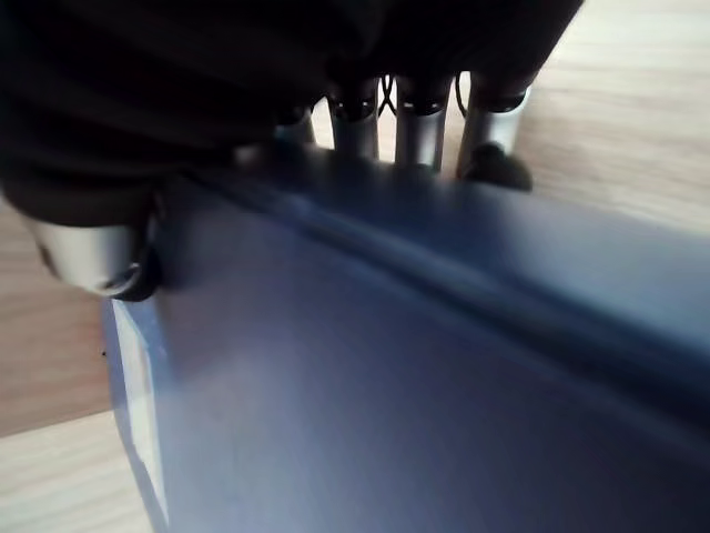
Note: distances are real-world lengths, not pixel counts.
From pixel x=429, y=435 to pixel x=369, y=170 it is 49 millimetres.
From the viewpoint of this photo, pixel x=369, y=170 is 70 millimetres away.
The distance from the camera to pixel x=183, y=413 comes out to 108 millimetres.
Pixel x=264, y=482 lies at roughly 83 millimetres from the camera.
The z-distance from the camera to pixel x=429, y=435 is 49 millimetres.
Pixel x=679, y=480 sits 32 millimetres from the camera.
